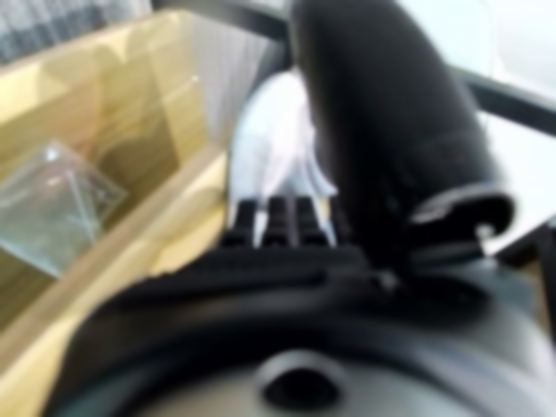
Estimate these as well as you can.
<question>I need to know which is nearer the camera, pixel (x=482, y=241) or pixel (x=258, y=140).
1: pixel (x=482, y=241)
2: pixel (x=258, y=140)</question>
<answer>1</answer>
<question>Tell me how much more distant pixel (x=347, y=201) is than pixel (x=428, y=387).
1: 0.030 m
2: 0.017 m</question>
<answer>1</answer>
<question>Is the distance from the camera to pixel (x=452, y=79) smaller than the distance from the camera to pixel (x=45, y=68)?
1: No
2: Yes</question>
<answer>2</answer>
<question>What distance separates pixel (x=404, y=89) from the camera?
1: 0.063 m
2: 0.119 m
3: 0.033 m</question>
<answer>1</answer>
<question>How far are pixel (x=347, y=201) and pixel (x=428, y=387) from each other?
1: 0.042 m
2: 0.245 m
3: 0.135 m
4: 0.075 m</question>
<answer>1</answer>
